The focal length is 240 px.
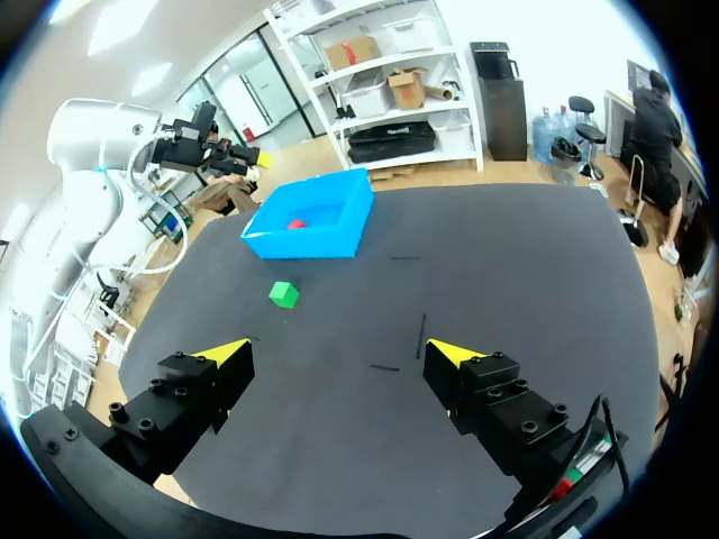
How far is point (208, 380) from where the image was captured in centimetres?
6.7

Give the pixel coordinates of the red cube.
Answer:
(298, 222)

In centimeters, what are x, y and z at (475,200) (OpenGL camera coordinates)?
(22.8, 10.8, -36.7)

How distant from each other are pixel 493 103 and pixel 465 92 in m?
0.270

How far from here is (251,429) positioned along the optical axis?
0.804 feet

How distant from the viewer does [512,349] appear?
202 mm

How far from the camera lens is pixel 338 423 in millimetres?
224

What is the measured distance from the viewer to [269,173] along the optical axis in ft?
10.116

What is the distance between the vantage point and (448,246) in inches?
12.97

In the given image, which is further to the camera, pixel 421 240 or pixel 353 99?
pixel 353 99

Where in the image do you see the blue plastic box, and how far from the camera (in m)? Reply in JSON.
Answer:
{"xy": [327, 240], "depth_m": 0.365}

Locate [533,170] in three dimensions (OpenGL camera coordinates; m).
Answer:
(1.432, 0.705, -1.309)

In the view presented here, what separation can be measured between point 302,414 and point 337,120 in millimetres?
1937

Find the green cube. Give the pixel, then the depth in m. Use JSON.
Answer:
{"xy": [283, 294], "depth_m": 0.351}

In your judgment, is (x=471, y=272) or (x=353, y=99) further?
(x=353, y=99)

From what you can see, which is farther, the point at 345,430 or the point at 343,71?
the point at 343,71

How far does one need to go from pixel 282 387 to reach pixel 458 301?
0.835 ft

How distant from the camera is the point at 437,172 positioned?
1.690 m

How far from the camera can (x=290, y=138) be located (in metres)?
3.569

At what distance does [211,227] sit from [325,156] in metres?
2.253
